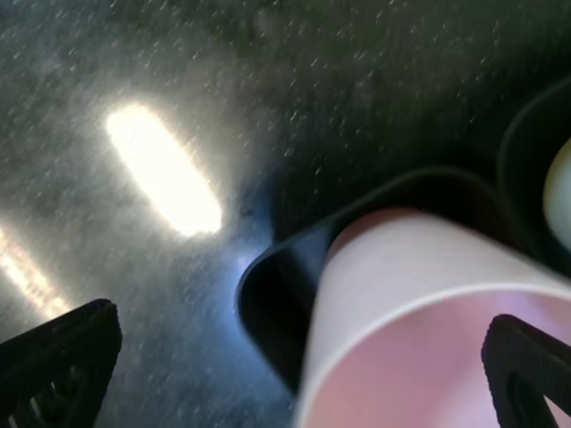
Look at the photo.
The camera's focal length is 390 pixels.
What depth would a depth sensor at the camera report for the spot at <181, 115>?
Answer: 152 mm
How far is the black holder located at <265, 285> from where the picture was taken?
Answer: 169 mm
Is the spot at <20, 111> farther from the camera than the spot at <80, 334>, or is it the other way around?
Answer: the spot at <20, 111>
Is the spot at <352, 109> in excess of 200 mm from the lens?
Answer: no
